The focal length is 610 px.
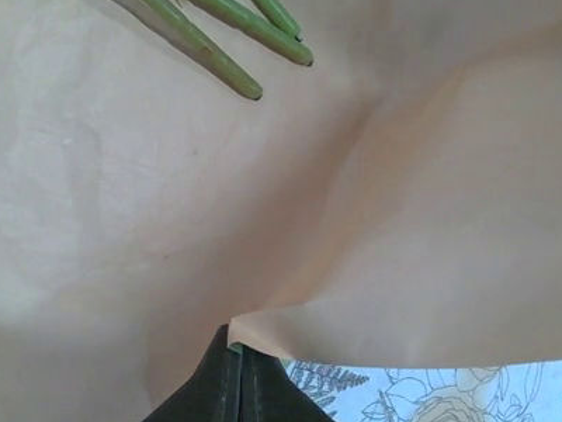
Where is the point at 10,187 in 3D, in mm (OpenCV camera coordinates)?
(-70, -6, 153)

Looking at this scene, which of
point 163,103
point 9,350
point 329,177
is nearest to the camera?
point 9,350

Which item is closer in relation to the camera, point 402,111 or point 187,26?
point 187,26

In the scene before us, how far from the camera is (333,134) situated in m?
0.20

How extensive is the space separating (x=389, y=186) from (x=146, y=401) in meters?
0.10

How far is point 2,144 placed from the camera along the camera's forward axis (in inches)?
6.02

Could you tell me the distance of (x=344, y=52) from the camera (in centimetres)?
20.4

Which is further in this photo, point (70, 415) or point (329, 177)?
point (329, 177)

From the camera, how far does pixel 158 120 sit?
17.3cm

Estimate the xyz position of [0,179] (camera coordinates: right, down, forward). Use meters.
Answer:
(-0.072, -0.008, 0.152)

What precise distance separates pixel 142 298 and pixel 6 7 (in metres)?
0.08

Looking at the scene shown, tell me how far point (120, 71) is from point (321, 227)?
0.255ft

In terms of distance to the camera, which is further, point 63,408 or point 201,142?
point 201,142

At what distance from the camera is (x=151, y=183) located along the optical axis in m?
0.17

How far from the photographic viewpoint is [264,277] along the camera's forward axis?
0.615ft

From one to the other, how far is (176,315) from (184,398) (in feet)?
0.26

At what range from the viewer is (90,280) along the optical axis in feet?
0.53

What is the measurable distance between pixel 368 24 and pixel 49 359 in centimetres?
14.6

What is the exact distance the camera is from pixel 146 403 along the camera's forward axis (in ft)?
0.54

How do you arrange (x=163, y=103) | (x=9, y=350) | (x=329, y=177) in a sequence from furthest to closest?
(x=329, y=177), (x=163, y=103), (x=9, y=350)

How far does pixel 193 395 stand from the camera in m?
0.10

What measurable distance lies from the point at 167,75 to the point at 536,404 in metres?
0.19

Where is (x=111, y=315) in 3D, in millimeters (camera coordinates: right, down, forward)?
(-47, 29, 163)
